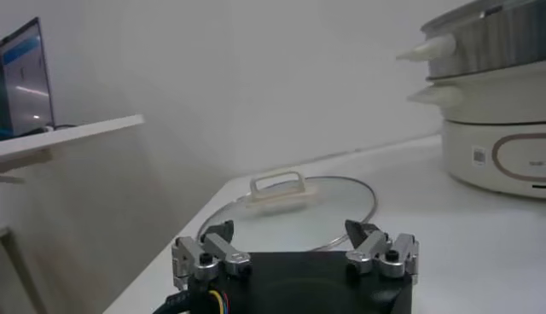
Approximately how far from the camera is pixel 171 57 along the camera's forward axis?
72.3 centimetres

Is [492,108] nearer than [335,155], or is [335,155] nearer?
[492,108]

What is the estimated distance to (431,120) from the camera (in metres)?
0.66

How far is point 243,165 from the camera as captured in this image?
770 millimetres

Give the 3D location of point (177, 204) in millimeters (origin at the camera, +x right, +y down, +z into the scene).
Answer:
(-286, 127, 837)

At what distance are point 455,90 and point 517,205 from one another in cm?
14.3

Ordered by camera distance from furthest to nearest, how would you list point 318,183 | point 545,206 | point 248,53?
1. point 248,53
2. point 318,183
3. point 545,206

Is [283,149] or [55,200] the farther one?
[55,200]

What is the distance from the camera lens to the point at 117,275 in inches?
37.48

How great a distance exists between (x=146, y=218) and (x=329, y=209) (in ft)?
2.18

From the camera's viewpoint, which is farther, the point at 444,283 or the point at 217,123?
the point at 217,123

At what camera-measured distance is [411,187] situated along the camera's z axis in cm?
42.0

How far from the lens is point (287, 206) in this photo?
474 millimetres

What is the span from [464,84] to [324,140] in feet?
1.33

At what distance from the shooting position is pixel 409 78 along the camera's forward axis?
2.101 feet

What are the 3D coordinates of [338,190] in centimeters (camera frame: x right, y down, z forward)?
(11.1, 5.0, 48.2)

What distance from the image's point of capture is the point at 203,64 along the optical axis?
714 mm

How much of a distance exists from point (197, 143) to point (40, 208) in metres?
0.63

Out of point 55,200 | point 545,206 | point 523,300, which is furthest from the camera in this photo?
point 55,200

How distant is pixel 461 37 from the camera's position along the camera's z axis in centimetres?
30.5

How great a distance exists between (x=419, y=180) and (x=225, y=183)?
1.669ft

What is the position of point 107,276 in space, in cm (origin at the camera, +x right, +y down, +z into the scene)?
(-57.3, 39.7, 96.2)

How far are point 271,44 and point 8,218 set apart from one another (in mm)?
1072
